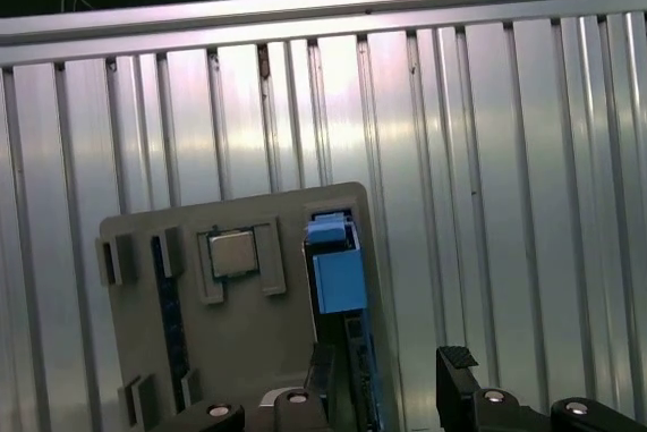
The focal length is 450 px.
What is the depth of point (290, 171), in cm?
35.8
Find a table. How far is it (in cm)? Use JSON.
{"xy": [544, 142], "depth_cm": 36.7}
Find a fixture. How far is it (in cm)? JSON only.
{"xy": [238, 357], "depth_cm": 34.8}
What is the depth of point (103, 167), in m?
0.35
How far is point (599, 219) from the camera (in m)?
0.37
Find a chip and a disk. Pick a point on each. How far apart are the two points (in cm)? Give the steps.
Chip: at (233, 252), depth ≈ 33.8 cm
Disk: at (339, 285), depth ≈ 19.8 cm
Difference in the image plane ≈ 8.6 cm
Depth difference = 33.8 - 19.8 = 14.0 cm
Total distance = sqrt(difference in the image plane^2 + depth difference^2) = sqrt(8.6^2 + 14.0^2) = 16.4 cm
